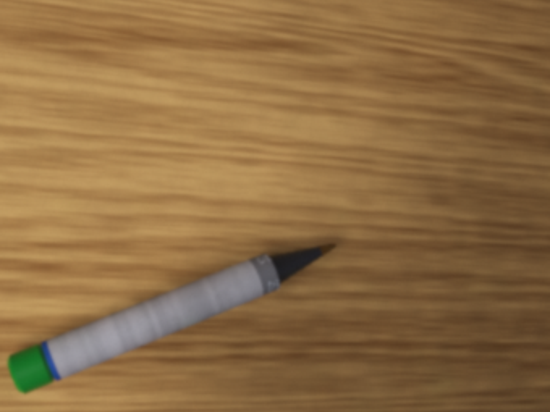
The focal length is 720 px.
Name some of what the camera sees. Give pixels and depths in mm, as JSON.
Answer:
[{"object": "pen", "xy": [156, 317], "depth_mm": 179}]

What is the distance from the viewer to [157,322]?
179 mm

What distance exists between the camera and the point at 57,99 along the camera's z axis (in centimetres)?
18.1

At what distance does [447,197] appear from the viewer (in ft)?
0.706

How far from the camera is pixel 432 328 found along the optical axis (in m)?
0.214

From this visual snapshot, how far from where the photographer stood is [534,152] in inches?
8.83

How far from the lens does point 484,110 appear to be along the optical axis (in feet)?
0.718

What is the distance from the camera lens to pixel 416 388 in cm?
21.2
